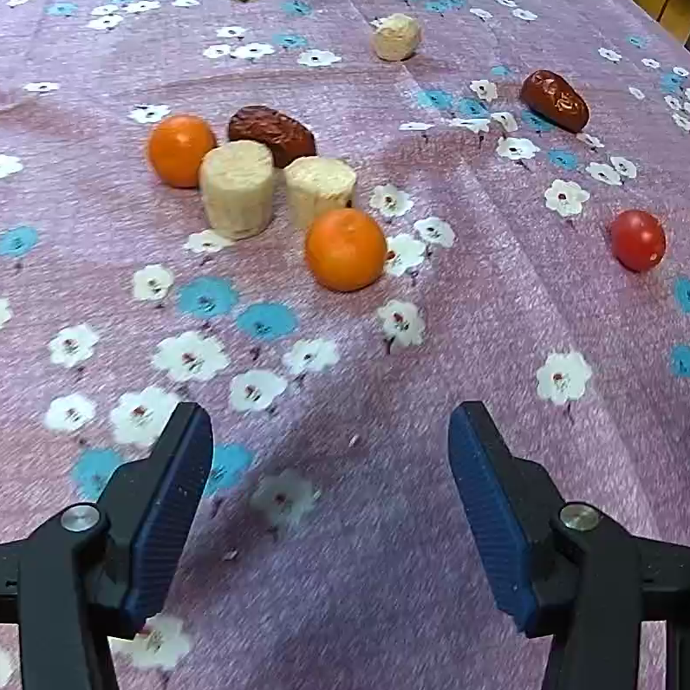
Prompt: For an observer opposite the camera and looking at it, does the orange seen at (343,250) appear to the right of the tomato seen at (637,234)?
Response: yes

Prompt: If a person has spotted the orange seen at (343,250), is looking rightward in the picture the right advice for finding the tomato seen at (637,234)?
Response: yes

